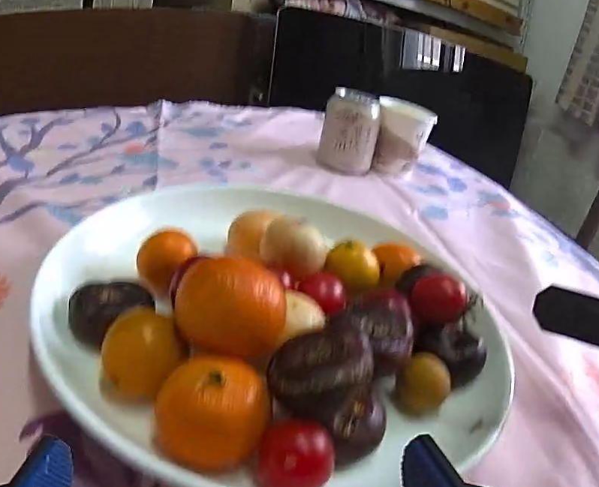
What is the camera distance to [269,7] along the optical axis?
128.4cm

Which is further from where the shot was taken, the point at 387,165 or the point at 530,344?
the point at 387,165

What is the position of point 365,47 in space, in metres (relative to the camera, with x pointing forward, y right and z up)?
(1.207, 0.196, 0.551)

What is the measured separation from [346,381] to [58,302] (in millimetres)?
143

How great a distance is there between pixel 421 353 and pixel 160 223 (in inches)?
7.24

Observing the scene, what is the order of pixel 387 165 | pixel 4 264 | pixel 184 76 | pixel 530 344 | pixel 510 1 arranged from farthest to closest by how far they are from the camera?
pixel 510 1, pixel 184 76, pixel 387 165, pixel 530 344, pixel 4 264

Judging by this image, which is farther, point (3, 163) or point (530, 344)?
point (3, 163)

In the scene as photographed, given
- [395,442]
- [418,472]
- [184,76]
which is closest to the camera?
[418,472]

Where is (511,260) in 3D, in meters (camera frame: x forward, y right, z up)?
(0.404, 0.200, -0.010)

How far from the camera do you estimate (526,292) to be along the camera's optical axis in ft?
1.181

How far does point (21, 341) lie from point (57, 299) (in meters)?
0.034

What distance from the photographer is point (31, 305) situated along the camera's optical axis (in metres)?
0.179

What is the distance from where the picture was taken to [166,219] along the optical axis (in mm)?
301

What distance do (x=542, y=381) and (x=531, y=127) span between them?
160.3cm

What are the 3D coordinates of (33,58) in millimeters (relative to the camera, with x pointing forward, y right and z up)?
(959, -638, 496)

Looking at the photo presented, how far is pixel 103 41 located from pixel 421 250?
3.431 ft

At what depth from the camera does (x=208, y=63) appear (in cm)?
115.6

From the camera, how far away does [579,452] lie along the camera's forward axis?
21.4 cm

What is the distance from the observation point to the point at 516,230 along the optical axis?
0.455m

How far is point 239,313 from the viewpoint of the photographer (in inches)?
6.78

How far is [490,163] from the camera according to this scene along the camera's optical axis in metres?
1.536

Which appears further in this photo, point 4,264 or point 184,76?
point 184,76

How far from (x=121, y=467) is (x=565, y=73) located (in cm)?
175.2
